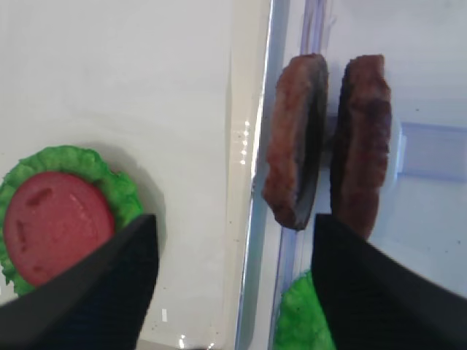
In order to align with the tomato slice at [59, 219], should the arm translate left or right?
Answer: left
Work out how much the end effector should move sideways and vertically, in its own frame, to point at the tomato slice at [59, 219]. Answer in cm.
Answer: 11.6 to the left, then 5.4 down
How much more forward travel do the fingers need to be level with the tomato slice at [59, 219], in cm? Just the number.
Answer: 10.5
